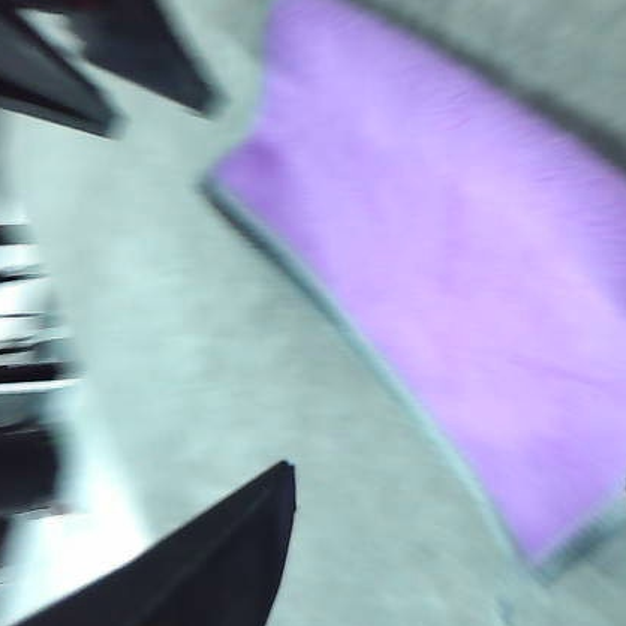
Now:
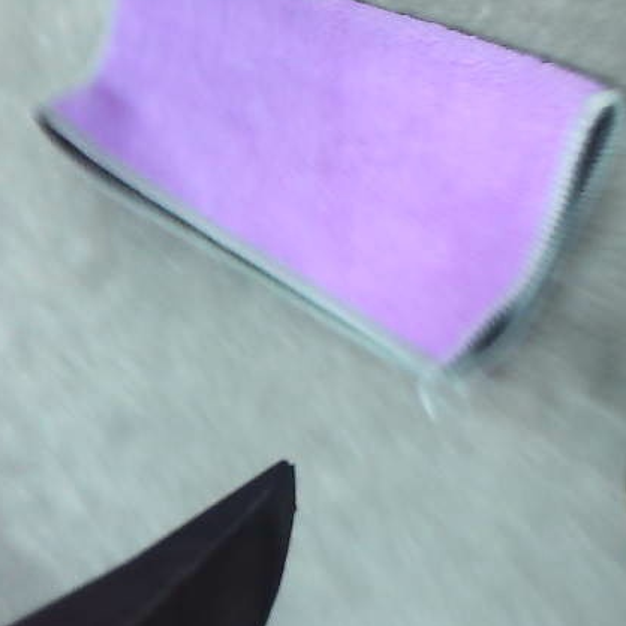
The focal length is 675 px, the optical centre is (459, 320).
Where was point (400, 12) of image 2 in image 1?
[539, 97]
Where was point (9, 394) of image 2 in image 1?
[205, 403]
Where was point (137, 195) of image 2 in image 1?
[285, 266]
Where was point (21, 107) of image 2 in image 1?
[208, 124]
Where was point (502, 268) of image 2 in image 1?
[606, 472]
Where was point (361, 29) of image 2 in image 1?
[487, 133]
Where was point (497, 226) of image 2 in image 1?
[608, 419]
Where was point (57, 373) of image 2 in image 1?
[236, 400]
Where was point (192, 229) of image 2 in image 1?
[329, 312]
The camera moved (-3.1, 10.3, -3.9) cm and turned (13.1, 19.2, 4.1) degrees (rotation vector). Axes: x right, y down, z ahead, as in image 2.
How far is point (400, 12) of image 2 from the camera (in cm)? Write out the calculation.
Match in image 1: (539, 97)
Lens distortion: small
With the camera's turn undone = (539, 97) rotated by (-13.1, -19.2, -4.1) degrees = (300, 260)
Parallax in y = 260 - 12 = 248 px
Pixels from centre = 260 - 320 = -60 px
Depth = (focal length · move down - pixels from centre · move ahead) / parallax = (675 · 10.3 - (-60) · (-3.9)) / 248 = (6952.5 - 234) / 248 = 6718.5 / 248 = 27.1 cm
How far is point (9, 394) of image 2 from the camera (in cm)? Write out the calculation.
Match in image 1: (205, 403)
Lens distortion: small
With the camera's turn undone = (205, 403) rotated by (-13.1, -19.2, -4.1) degrees = (-121, 641)
Parallax in y = 641 - 394 = 247 px
Pixels from centre = 641 - 320 = 321 px
Depth = (focal length · move down - pixels from centre · move ahead) / parallax = (675 · 10.3 - 321 · (-3.9)) / 247 = (6952.5 - (-1251.9)) / 247 = 8204.4 / 247 = 33.2 cm
